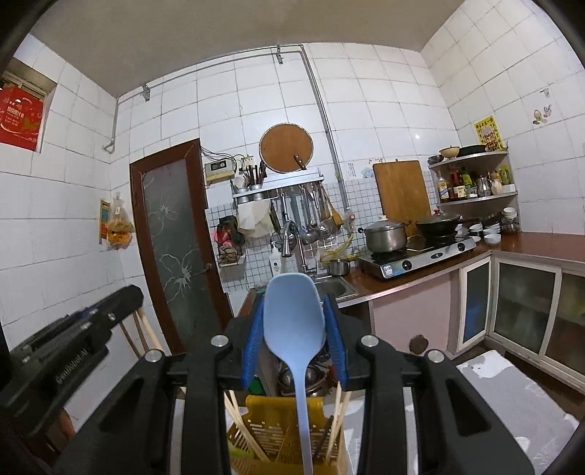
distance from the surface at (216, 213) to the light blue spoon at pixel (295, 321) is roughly 1.5 m
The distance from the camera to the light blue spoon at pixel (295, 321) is 0.1 m.
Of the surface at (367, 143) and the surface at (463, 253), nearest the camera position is the surface at (463, 253).
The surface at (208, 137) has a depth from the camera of 1.4 m.
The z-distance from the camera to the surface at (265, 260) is 1.5 m.
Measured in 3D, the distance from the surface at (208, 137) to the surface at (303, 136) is 0.7 m.
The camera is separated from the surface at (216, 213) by 1.5 m.
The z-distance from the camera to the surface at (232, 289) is 1.5 m.
